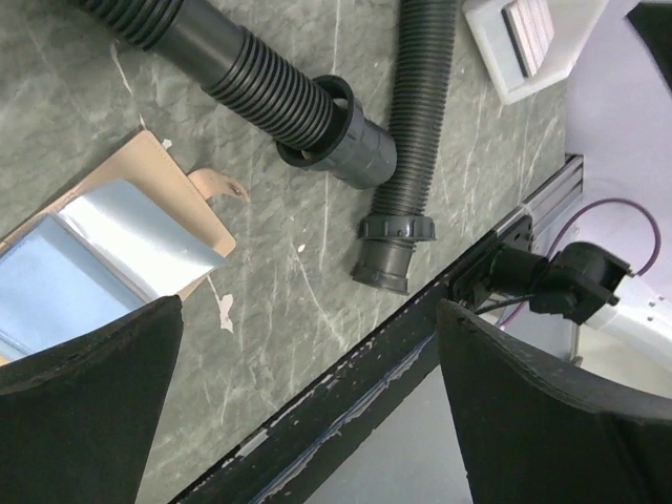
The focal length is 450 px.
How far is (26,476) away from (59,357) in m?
0.025

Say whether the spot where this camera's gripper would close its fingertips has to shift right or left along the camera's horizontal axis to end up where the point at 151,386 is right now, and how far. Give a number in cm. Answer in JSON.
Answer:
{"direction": "left", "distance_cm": 4.1}

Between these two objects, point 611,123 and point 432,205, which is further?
point 611,123

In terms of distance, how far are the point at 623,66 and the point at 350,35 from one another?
19.38 inches

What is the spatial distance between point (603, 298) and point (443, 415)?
0.264 metres

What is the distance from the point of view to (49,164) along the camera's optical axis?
24.6 centimetres

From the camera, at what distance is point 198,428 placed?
35.8cm

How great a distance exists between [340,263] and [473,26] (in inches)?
10.29

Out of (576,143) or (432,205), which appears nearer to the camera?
(432,205)

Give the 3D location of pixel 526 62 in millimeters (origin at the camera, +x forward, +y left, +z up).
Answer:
(463, -193, 193)

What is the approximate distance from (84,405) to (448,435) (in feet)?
2.132

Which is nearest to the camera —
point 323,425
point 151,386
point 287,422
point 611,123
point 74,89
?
point 151,386

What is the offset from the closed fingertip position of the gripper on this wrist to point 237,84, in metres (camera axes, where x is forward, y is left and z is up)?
(0.115, 0.048, 0.116)

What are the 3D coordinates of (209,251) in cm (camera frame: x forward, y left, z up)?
(31.8, 8.9, 0.0)

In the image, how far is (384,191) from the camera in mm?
408

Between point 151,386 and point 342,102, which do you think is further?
point 342,102

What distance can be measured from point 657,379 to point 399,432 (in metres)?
0.639

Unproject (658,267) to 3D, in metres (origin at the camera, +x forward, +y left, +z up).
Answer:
(0.750, -0.530, -0.025)

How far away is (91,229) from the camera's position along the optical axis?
0.877ft

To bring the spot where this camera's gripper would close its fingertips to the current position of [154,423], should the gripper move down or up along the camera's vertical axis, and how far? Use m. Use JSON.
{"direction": "down", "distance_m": 0.030}

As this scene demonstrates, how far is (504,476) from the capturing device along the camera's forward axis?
9.3cm

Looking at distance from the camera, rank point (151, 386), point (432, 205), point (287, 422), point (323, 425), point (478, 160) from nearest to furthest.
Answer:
point (151, 386)
point (287, 422)
point (323, 425)
point (432, 205)
point (478, 160)

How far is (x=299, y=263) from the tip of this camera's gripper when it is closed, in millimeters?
242

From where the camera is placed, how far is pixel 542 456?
0.078m

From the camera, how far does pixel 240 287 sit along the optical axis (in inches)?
13.92

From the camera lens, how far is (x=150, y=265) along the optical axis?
295mm

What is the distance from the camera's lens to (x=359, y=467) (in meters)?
0.521
